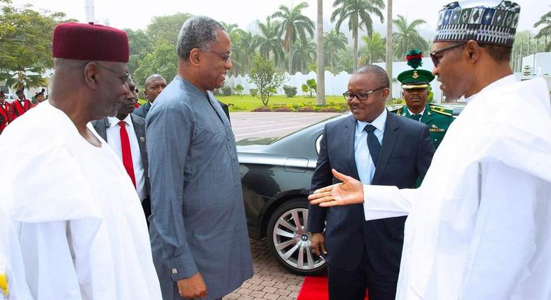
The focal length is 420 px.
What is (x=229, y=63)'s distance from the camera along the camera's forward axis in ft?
7.68

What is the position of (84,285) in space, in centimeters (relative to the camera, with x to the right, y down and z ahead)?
(-59, 42, 131)

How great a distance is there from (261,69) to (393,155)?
31.1 m

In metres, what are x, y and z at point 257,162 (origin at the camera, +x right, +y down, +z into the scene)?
(-0.19, 0.13, 4.38)

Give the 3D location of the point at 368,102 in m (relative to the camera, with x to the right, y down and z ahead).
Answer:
(0.56, -0.29, 2.54)

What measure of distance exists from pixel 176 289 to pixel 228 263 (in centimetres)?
32

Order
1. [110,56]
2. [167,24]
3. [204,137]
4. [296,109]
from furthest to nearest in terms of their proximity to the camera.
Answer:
[167,24] > [296,109] > [204,137] > [110,56]

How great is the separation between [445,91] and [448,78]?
0.08m

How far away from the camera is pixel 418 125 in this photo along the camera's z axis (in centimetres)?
254

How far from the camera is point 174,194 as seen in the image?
6.63ft

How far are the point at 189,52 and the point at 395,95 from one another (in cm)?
4110

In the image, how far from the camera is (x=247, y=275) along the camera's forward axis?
2.44 m

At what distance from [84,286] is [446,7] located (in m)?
1.58

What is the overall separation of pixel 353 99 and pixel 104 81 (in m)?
1.54

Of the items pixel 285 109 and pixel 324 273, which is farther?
pixel 285 109

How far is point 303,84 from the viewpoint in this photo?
5259 cm

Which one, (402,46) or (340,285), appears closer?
(340,285)

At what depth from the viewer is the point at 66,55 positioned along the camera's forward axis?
137 cm

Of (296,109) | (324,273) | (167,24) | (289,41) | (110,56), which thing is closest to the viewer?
(110,56)

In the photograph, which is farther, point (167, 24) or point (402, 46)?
point (167, 24)

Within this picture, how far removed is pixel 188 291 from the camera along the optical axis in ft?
6.75

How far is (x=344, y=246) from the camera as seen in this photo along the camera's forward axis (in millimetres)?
2482

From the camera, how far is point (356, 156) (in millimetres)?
2555
